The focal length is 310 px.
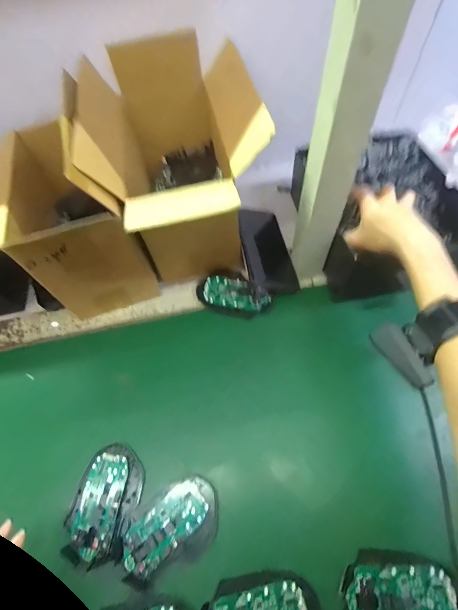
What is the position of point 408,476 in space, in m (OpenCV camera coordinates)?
(0.214, 0.205, 0.370)

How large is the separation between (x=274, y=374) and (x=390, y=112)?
53.7cm

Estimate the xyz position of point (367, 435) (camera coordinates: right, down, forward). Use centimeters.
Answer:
(19.3, 18.2, 43.1)

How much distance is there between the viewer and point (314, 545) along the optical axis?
40.7 cm

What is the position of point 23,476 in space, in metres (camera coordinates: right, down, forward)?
(-0.317, 0.266, 0.477)

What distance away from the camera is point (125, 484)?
36.7 centimetres

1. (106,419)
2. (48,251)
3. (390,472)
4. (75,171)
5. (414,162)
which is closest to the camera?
(75,171)

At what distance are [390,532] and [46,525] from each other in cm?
48.3

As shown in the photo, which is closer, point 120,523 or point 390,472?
point 120,523

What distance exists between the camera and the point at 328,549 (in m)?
0.40

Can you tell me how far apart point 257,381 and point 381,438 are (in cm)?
21.0

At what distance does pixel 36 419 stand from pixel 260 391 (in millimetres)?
366

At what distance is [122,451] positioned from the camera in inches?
15.08

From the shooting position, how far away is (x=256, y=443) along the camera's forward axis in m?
0.52

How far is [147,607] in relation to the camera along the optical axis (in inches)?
12.71

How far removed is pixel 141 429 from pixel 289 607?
1.088ft

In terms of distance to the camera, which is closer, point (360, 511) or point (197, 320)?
point (360, 511)

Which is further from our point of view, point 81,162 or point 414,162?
point 414,162

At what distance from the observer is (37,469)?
0.49 metres

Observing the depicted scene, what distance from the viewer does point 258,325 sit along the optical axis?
0.56m

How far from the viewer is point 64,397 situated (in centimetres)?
50.6

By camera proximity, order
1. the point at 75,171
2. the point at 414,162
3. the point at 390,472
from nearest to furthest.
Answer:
the point at 75,171 < the point at 390,472 < the point at 414,162
